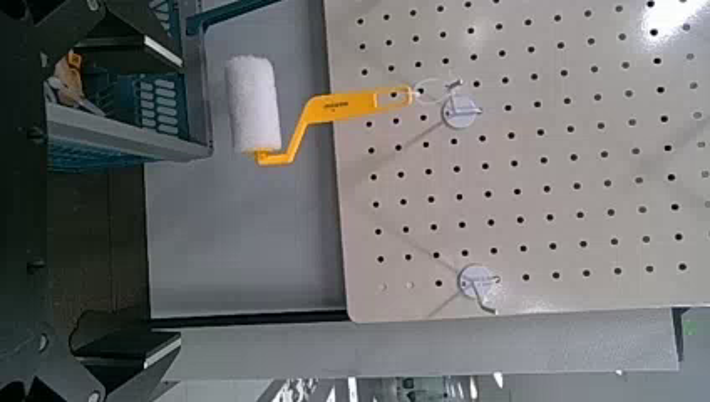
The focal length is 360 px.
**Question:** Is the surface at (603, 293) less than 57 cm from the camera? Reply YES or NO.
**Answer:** YES

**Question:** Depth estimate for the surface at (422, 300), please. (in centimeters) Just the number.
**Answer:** 37.5

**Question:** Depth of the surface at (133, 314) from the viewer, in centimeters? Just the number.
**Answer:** 44.0

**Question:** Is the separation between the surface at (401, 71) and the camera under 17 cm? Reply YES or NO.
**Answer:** NO

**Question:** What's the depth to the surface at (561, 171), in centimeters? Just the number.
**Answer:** 36.2

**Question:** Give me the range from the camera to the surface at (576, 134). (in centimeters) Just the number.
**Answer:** 36.1

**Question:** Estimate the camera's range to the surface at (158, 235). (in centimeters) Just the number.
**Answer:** 45.6

